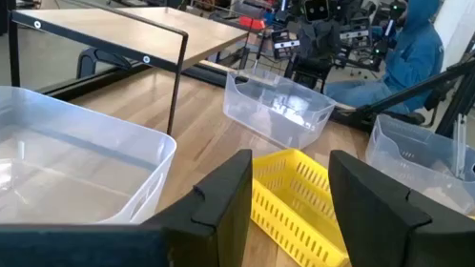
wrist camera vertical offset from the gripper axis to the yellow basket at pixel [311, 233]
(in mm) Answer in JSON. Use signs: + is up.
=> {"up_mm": -152}
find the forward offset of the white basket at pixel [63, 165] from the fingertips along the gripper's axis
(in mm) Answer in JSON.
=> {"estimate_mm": 213}
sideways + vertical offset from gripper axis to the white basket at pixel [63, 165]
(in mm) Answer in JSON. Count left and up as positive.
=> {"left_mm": 247, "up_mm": -123}
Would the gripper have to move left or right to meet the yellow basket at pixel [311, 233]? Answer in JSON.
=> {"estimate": "right"}
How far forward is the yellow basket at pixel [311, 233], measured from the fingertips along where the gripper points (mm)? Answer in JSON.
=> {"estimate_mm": 138}
